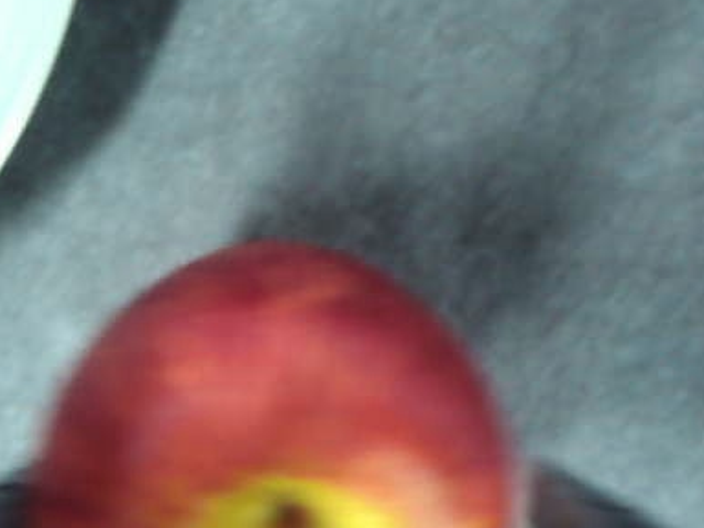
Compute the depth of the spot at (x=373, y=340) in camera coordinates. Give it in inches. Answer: approx. 4.0 in
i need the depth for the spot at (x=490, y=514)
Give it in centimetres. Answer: approx. 10.4 cm
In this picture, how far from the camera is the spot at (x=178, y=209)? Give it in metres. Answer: approx. 0.161 m
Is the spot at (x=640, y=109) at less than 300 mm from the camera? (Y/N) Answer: Y
